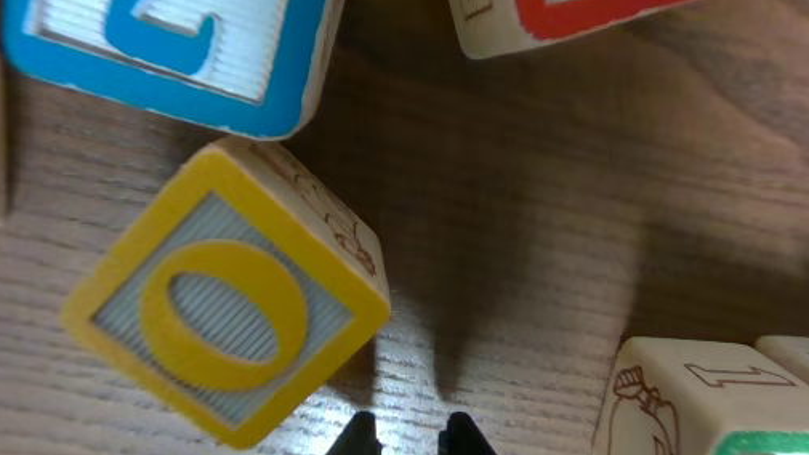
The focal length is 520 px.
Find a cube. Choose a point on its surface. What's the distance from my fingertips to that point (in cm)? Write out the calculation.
Where the fingertips would meet: pixel (400, 442), depth ≈ 9.5 cm
Cube: pixel (229, 303), depth ≈ 6.2 cm
Ahead = object depth - fingertip depth = 6.2 - 9.5 = -3.3 cm
Right of the fingertips ≈ -2.0 cm
Down from the fingertips ≈ -2.8 cm
Distance = sqrt(ahead^2 + right^2 + down^2) = sqrt((-3.3)^2 + (-2.0)^2 + (-2.8)^2) = 4.8 cm
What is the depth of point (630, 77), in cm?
8.9
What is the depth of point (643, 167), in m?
0.094
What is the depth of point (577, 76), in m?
0.088
